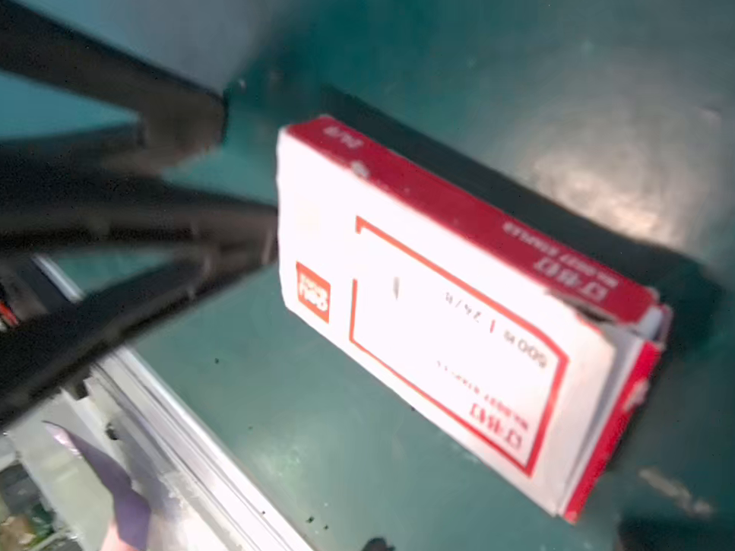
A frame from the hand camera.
**Pixel (255, 165) — depth?
A: 11 in B: 7 in C: 5 in**
C: 5 in

**Distance, pixel (71, 211) to pixel (614, 282)?
A: 3 in B: 5 in C: 2 in**
A: 3 in

**I'd like to know which is nearer the camera: pixel (614, 282) or pixel (369, 133).
A: pixel (369, 133) B: pixel (614, 282)**
B: pixel (614, 282)

**Depth estimate for pixel (340, 10), please.
A: 4 in B: 2 in C: 1 in**
A: 4 in

**What distance separates pixel (382, 87) from the camera, in inches? No need to be exact.**
4 in

**What is the distance between the camera and pixel (518, 52)?
A: 3 in B: 2 in C: 5 in**
A: 3 in

